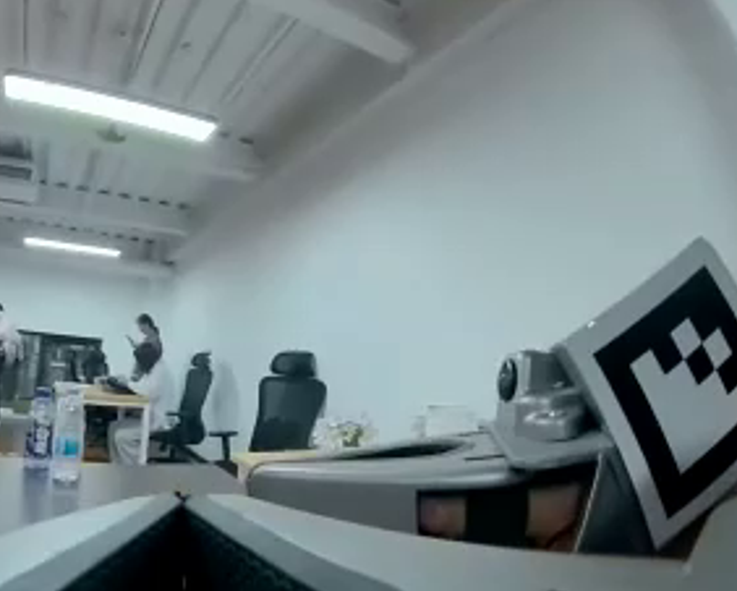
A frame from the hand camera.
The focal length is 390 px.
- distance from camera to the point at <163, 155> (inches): 111.8
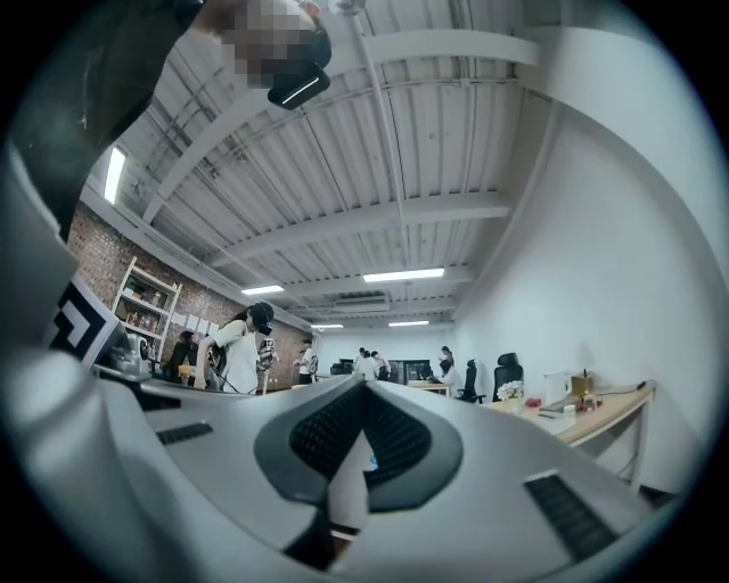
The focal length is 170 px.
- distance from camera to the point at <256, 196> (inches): 79.0
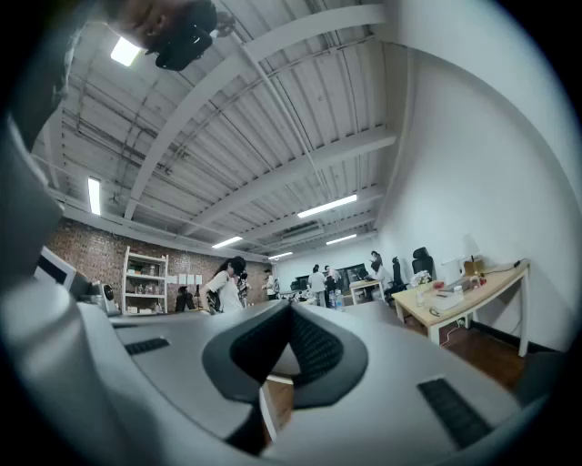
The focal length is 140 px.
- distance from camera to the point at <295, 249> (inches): 231.3
